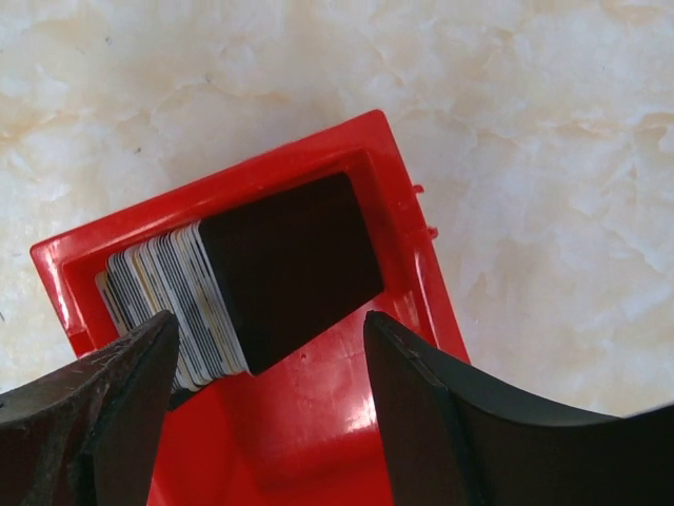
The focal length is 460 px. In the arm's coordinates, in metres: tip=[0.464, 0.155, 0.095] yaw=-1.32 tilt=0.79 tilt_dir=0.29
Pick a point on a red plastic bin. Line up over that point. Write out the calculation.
Red plastic bin: at (270, 443)
Spot straight below the gripper: (273, 316)
Gap right in the image ≈ -0.006 m
Gap up in the image ≈ -0.081 m
Image right, in the arm's axes = (cos(yaw), sin(yaw)) = (cos(-1.32), sin(-1.32)) = (0.248, -0.969)
Image up, in the arm's axes = (-sin(yaw), cos(yaw)) = (0.969, 0.248)
Move = gap right × image right + gap up × image up = -0.006 × (0.248, -0.969) + (-0.081) × (0.969, 0.248) = (-0.080, -0.014) m
Target = tip + move = (0.464, 0.155) + (-0.080, -0.014) = (0.384, 0.141) m
Distance to move = √((-0.080)² + (-0.014)²) = 0.081 m
Lined up already (within 0.02 m)? 0.081 ≥ 0.02, so no
